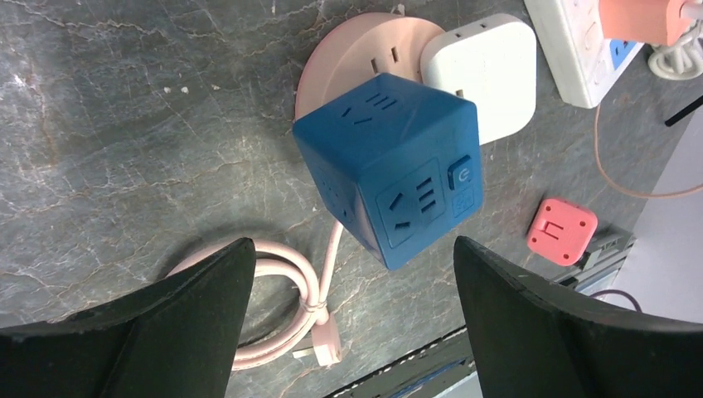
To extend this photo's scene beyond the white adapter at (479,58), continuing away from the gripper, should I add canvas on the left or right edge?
Right
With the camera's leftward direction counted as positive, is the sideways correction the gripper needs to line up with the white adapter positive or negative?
Negative
